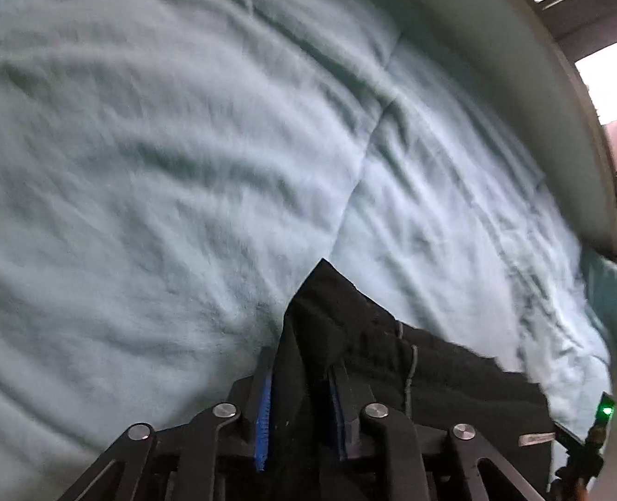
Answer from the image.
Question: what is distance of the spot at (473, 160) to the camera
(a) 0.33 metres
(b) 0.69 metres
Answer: a

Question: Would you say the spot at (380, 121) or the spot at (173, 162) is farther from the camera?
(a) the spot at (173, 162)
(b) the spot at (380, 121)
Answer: b

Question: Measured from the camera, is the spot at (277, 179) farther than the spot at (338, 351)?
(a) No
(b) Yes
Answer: b

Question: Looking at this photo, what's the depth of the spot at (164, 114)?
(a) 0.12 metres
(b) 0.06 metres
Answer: a

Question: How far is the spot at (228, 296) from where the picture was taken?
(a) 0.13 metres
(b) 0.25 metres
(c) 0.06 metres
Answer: a

